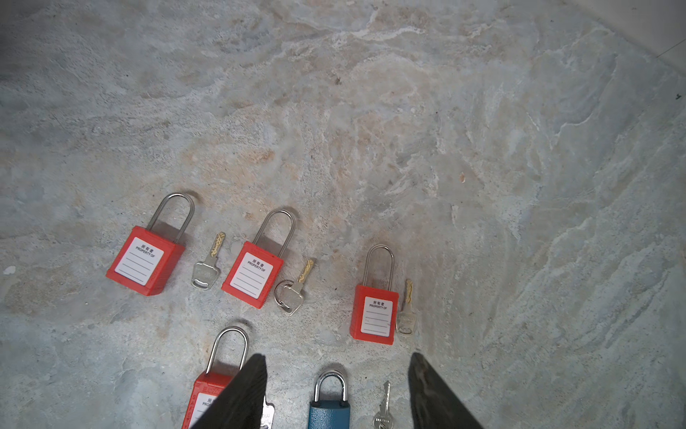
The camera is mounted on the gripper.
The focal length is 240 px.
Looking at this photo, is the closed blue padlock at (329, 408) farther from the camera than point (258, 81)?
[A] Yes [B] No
B
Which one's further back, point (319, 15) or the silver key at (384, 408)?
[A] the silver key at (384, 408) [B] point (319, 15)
B
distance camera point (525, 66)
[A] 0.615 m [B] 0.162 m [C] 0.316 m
C
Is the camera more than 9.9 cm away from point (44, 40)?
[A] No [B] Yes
B
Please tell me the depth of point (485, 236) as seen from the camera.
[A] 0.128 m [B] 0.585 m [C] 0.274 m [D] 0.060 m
C
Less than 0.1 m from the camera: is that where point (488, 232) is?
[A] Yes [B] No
B
